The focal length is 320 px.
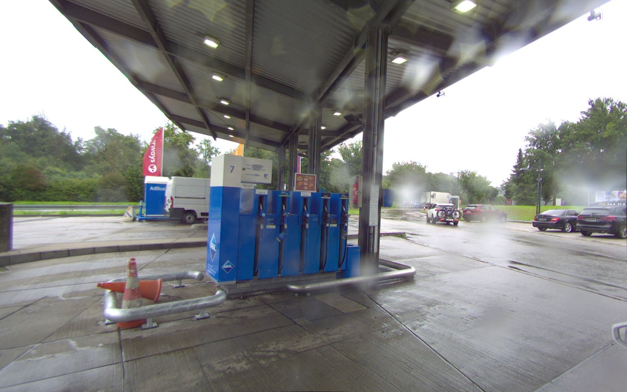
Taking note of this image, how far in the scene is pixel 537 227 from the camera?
2138cm

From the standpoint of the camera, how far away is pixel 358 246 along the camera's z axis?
616 cm

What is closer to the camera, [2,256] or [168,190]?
[2,256]

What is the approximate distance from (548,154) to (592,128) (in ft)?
23.0

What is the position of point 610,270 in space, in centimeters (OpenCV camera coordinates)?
(659, 154, 718)

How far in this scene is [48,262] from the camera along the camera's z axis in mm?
6731

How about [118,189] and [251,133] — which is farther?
[118,189]

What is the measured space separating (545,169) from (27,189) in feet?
214

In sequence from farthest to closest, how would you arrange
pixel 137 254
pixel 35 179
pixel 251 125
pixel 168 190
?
pixel 35 179 → pixel 251 125 → pixel 168 190 → pixel 137 254

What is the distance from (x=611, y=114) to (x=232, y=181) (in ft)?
178

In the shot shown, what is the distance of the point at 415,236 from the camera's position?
12721 mm

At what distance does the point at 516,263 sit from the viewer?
787cm

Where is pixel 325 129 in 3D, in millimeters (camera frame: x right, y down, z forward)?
(595, -3944, 19160)

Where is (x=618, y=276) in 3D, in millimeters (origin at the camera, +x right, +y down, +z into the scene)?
(6397, 1580, 6800)

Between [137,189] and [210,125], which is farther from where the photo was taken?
[137,189]

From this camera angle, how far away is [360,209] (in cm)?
642

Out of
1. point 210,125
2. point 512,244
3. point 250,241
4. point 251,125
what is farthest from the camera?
point 210,125

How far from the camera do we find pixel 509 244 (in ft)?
36.1

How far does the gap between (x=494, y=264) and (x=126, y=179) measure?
141 feet

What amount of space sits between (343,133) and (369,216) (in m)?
14.2

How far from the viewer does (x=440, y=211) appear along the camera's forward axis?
23.1m

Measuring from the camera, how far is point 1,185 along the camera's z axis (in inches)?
1308

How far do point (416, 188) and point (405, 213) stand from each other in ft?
41.0
